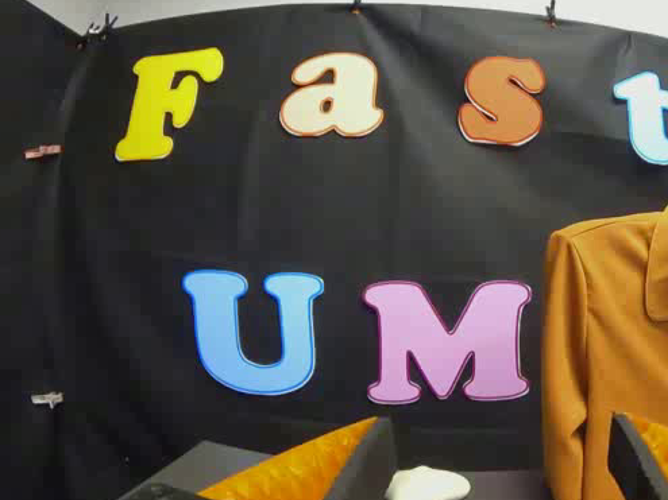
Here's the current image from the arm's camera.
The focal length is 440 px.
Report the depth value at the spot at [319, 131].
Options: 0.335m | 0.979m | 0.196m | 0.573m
0.979m
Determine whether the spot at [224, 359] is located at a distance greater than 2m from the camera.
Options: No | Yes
No
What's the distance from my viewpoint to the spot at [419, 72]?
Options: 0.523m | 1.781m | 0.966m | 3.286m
0.966m
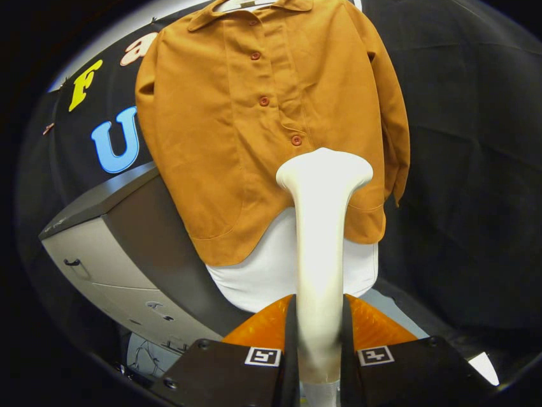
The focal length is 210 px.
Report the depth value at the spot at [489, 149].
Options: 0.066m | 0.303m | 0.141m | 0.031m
0.303m
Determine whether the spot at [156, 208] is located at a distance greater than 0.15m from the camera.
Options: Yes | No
Yes
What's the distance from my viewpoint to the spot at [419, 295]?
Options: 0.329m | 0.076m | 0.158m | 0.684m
0.684m
